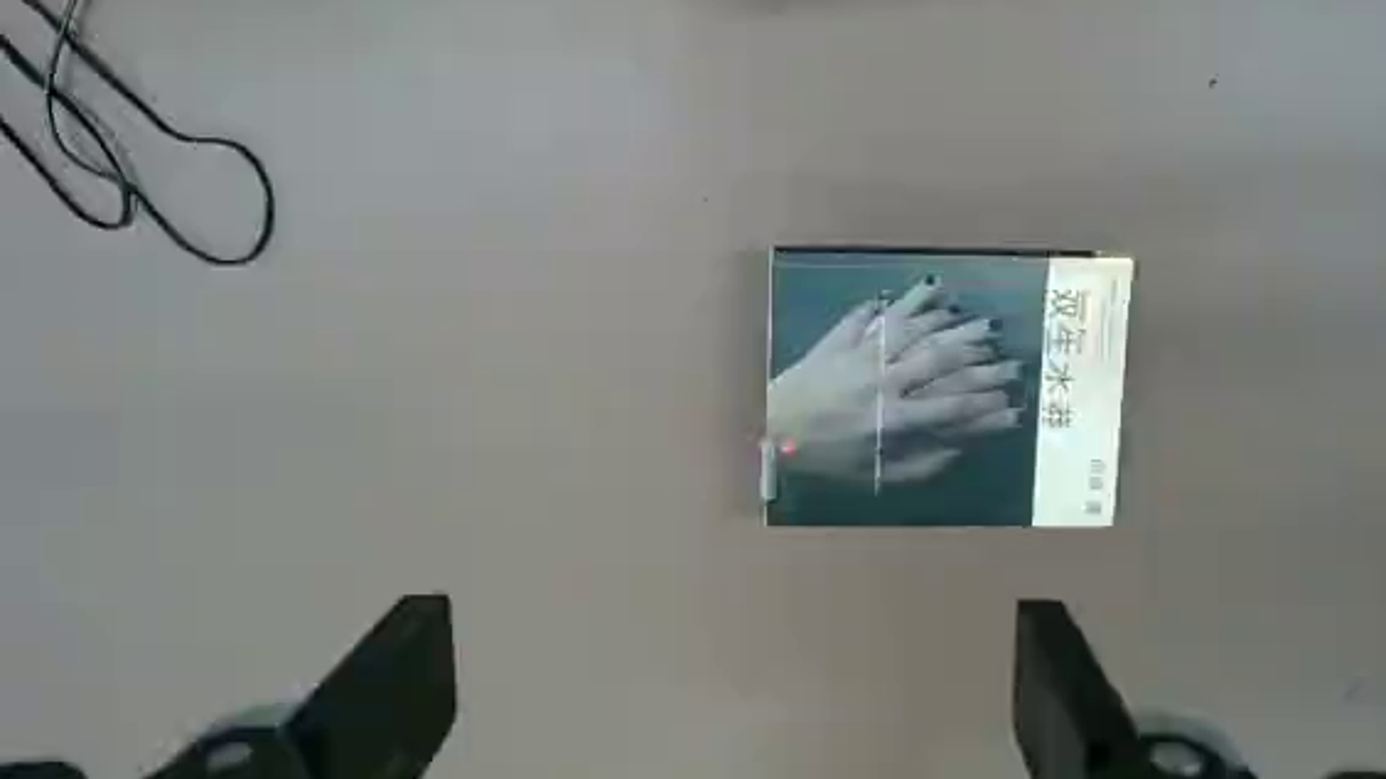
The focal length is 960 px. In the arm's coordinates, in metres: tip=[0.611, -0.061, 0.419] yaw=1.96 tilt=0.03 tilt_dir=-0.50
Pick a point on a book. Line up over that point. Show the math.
Book: at (952, 387)
Where the gripper would land: (801, 295)
Offset right in the picture ≈ 0.088 m
Offset up in the picture ≈ -0.055 m
Picture right, in the arm's axes = (cos(yaw), sin(yaw)) = (cos(1.96), sin(1.96)) = (-0.379, 0.925)
Picture up, in the arm's axes = (-sin(yaw), cos(yaw)) = (-0.925, -0.379)
Move = offset right · picture right + offset up · picture up = 0.088 · (-0.379, 0.925) + (-0.055) · (-0.925, -0.379) = (0.018, 0.102) m
Goal = tip + move = (0.611, -0.061) + (0.018, 0.102) = (0.629, 0.041) m
Length of the move = √(0.018² + 0.102²) = 0.104 m
Lined up before the move (within 0.02 m)? 0.104 ≥ 0.02, so no
